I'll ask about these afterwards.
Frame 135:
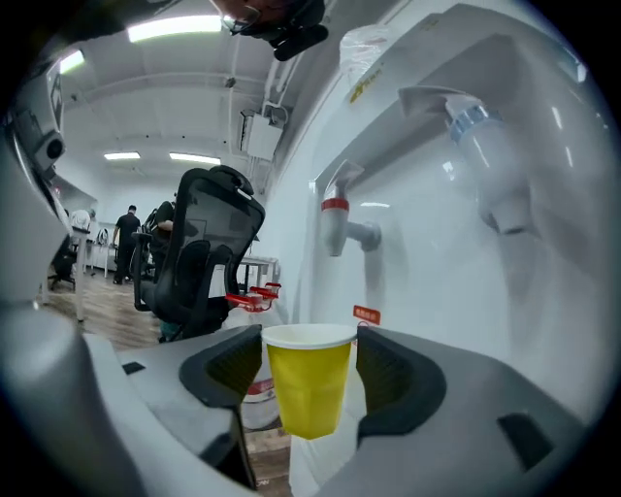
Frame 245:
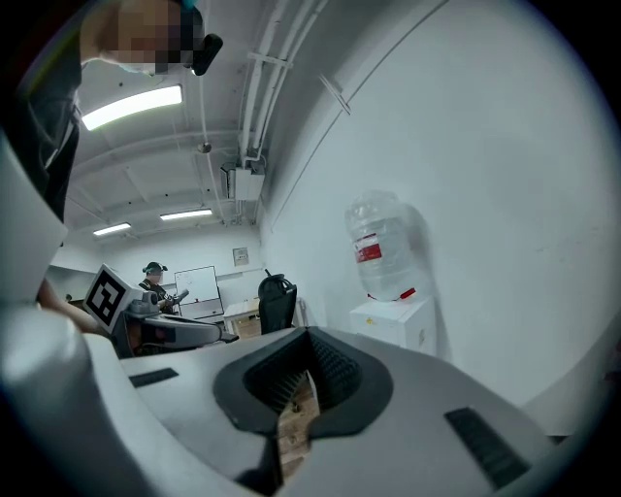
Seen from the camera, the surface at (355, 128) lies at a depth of 77.9 cm.
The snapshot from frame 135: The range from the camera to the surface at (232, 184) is 57.9 cm.
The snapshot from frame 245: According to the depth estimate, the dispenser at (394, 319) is 43.3 cm from the camera.
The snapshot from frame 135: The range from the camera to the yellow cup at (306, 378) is 7.0 cm.
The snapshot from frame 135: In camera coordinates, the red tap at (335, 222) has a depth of 10.8 cm.
